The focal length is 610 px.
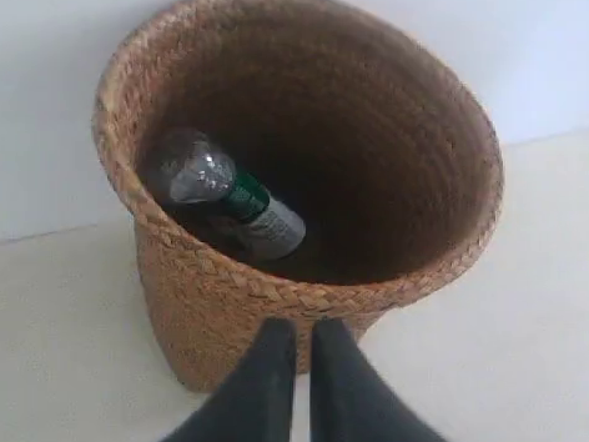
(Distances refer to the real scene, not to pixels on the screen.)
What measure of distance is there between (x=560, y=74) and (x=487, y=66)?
0.391 ft

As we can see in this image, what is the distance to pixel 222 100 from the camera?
0.532 metres

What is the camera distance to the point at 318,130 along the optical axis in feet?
1.891

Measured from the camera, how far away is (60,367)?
0.518m

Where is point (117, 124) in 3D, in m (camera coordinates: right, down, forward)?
(-0.106, -0.058, 0.374)

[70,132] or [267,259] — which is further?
[267,259]

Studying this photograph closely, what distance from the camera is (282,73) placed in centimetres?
52.9

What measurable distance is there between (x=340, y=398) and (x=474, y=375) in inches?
21.26

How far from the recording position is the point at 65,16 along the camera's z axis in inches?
16.32

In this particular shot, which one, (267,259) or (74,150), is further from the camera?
(267,259)

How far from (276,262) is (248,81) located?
18.1cm

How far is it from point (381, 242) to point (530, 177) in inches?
12.61

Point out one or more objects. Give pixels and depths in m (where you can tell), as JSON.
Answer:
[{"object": "wicker basket", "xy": [292, 290], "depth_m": 0.325}, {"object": "plastic water bottle", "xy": [220, 192]}]

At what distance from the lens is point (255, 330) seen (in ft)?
1.324

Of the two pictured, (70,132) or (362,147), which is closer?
(70,132)

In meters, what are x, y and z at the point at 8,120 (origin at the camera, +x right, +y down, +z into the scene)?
(-0.211, -0.074, 0.465)

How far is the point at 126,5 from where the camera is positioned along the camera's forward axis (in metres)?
0.425

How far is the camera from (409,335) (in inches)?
23.50
